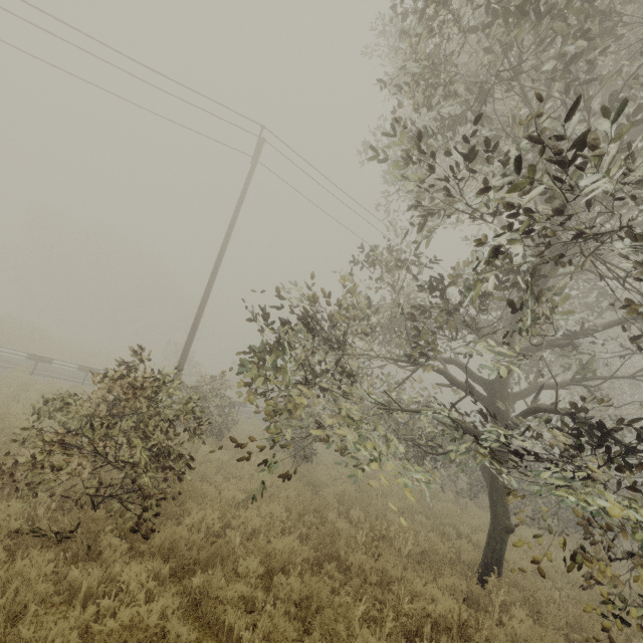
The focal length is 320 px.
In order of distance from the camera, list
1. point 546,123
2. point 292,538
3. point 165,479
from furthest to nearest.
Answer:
point 165,479, point 292,538, point 546,123

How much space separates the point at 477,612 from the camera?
583cm

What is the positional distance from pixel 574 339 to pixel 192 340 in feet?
39.6

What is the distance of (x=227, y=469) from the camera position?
362 inches

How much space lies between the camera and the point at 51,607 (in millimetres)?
3857

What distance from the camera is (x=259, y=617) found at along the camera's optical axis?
4367mm

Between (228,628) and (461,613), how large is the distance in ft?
12.0

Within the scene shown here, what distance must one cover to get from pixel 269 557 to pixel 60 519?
3358mm

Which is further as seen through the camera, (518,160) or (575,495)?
(575,495)

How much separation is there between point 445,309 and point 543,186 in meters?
3.73

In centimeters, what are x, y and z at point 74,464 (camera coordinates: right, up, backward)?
(-366, -212, -477)

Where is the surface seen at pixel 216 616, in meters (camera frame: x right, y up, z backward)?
(-1.38, -3.87, -4.21)

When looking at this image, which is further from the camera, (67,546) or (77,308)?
(77,308)

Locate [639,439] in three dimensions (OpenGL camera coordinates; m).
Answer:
(3.71, -1.38, -3.75)

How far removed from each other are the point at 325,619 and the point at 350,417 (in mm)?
2770

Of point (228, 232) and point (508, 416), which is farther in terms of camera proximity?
point (228, 232)

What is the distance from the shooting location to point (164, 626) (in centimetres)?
378

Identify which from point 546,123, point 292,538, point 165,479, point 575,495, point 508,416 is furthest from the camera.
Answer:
point 508,416

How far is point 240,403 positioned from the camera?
19.6 metres

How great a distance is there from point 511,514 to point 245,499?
12160mm

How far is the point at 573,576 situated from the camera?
868 centimetres

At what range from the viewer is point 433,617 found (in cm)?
506
